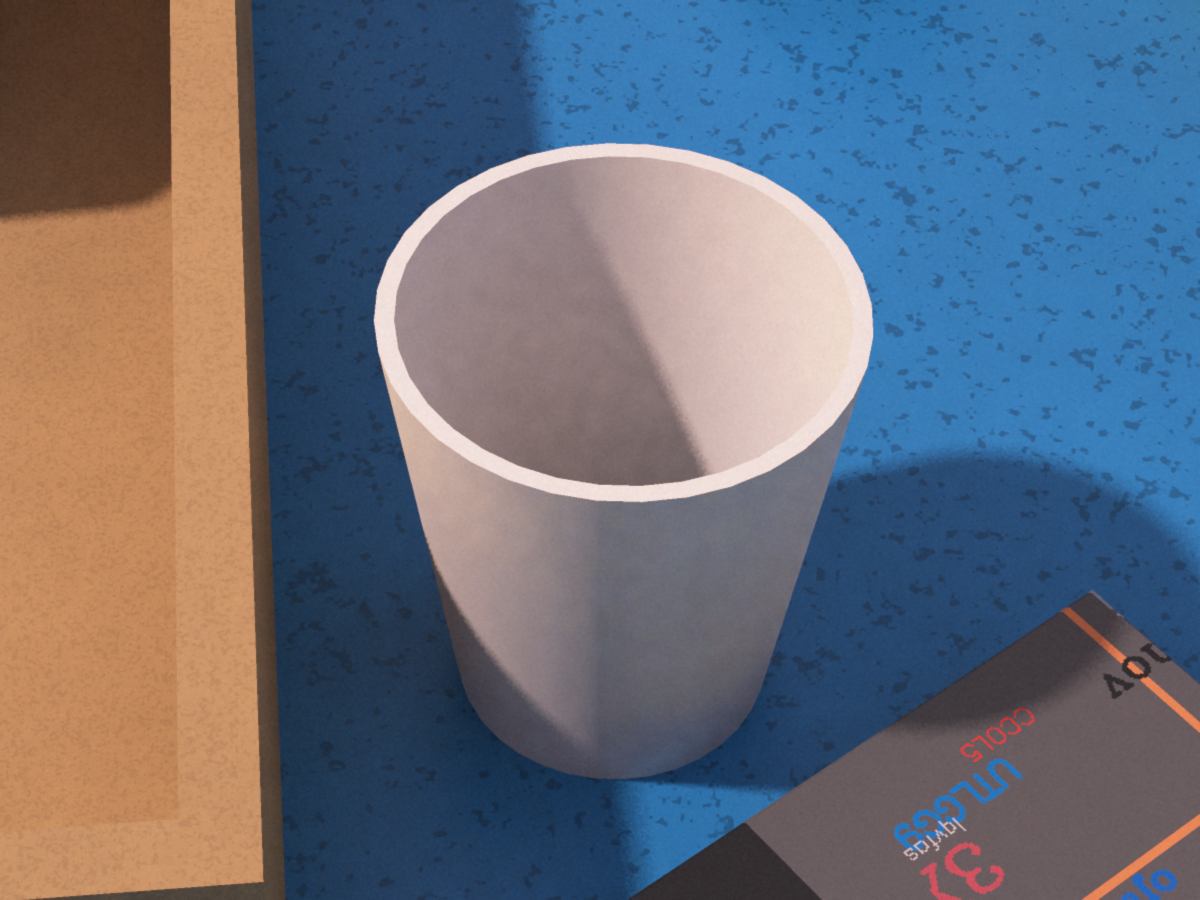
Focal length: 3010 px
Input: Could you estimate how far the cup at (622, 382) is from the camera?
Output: About 20.2 inches.
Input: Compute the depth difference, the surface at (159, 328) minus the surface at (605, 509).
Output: 5.2 inches more distance.
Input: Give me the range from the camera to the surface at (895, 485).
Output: Maybe 21.6 inches.
